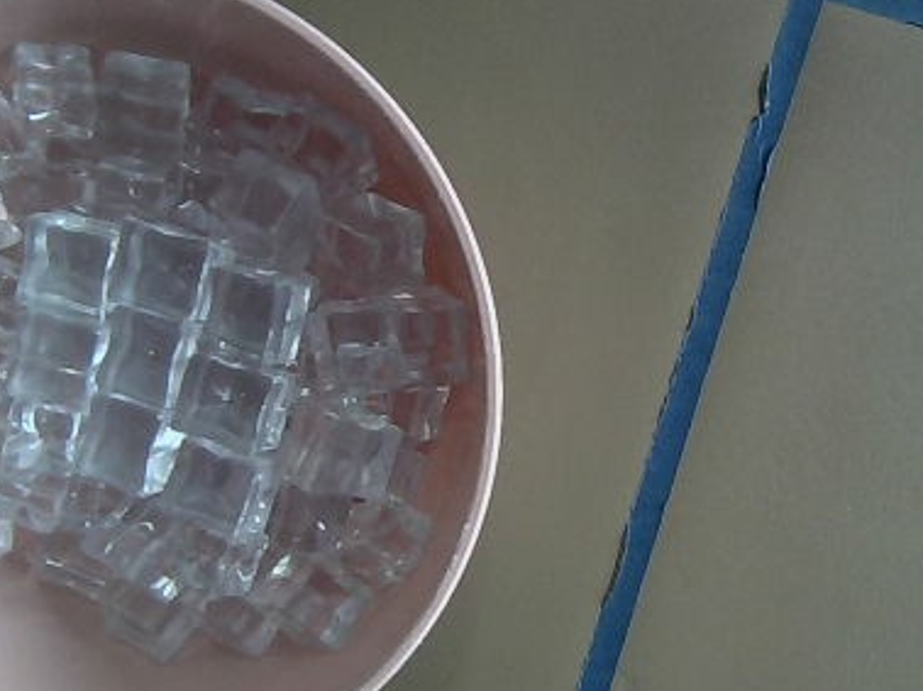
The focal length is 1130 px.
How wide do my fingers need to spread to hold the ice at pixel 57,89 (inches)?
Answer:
The true width of the ice at pixel 57,89 is 0.8 inches.
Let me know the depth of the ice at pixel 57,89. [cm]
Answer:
The ice at pixel 57,89 is at a depth of 30.0 centimetres.
